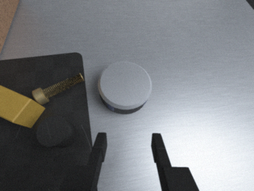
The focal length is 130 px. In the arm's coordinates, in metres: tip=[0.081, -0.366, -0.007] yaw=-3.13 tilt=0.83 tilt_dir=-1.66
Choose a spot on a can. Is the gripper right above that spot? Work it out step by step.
Can: pixel (124, 87)
Spot straight below the gripper: (124, 144)
Gap right in the picture ≈ -0.003 m
Gap up in the picture ≈ 0.078 m
Picture right, in the arm's axes = (cos(yaw), sin(yaw)) = (cos(-3.13), sin(-3.13)) = (-1.000, -0.012)
Picture up, in the arm's axes = (-sin(yaw), cos(yaw)) = (0.012, -1.000)
Move = gap right · picture right + gap up · picture up = -0.003 · (-1.000, -0.012) + 0.078 · (0.012, -1.000) = (0.004, -0.078) m
Goal = tip + move = (0.081, -0.366) + (0.004, -0.078) = (0.085, -0.444) m
Distance to move = √(0.004² + (-0.078)²) = 0.078 m
Lined up (within 0.02 m)? 0.078 ≥ 0.02, so no
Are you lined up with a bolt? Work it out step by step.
Bolt: pixel (54, 89)
Spot straight below the gripper: (124, 144)
Gap right in the picture ≈ -0.110 m
Gap up in the picture ≈ 0.077 m
Picture right, in the arm's axes = (cos(yaw), sin(yaw)) = (cos(-3.13), sin(-3.13)) = (-1.000, -0.012)
Picture up, in the arm's axes = (-sin(yaw), cos(yaw)) = (0.012, -1.000)
Move = gap right · picture right + gap up · picture up = -0.110 · (-1.000, -0.012) + 0.077 · (0.012, -1.000) = (0.111, -0.076) m
Goal = tip + move = (0.081, -0.366) + (0.111, -0.076) = (0.192, -0.442) m
Distance to move = √(0.111² + (-0.076)²) = 0.135 m
Lined up (within 0.02 m)? 0.135 ≥ 0.02, so no
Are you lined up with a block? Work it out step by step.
Block: pixel (18, 108)
Spot straight below the gripper: (124, 144)
Gap right in the picture ≈ -0.136 m
Gap up in the picture ≈ 0.039 m
Picture right, in the arm's axes = (cos(yaw), sin(yaw)) = (cos(-3.13), sin(-3.13)) = (-1.000, -0.012)
Picture up, in the arm's axes = (-sin(yaw), cos(yaw)) = (0.012, -1.000)
Move = gap right · picture right + gap up · picture up = -0.136 · (-1.000, -0.012) + 0.039 · (0.012, -1.000) = (0.136, -0.037) m
Goal = tip + move = (0.081, -0.366) + (0.136, -0.037) = (0.217, -0.403) m
Distance to move = √(0.136² + (-0.037)²) = 0.141 m
Lined up (within 0.02 m)? 0.141 ≥ 0.02, so no
